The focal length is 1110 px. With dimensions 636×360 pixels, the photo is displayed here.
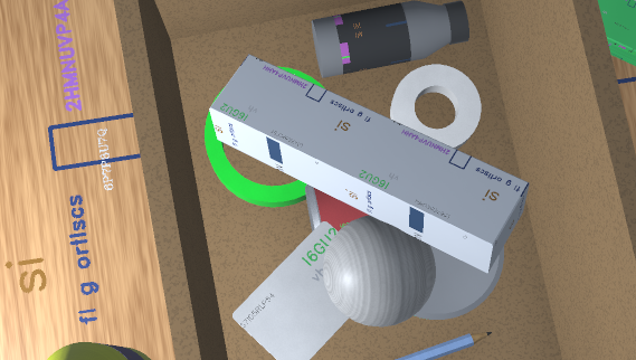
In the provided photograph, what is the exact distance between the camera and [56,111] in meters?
0.83

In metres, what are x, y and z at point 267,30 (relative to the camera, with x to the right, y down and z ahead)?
(-0.038, -0.112, 0.836)

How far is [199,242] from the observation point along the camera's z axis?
732 mm

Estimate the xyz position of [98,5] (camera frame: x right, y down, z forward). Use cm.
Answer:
(-16.6, -13.3, 84.1)

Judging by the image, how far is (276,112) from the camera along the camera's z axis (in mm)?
646

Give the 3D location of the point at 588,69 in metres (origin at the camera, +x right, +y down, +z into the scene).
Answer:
(0.146, -0.059, 0.611)

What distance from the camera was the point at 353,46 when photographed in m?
0.79

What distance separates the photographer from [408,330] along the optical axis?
2.624 ft

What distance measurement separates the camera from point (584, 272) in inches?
27.45

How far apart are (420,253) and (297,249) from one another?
0.09m

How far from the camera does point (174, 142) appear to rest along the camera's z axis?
684 mm

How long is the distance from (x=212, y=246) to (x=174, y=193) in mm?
199

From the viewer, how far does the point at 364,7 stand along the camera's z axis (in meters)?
0.84

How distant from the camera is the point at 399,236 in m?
0.64
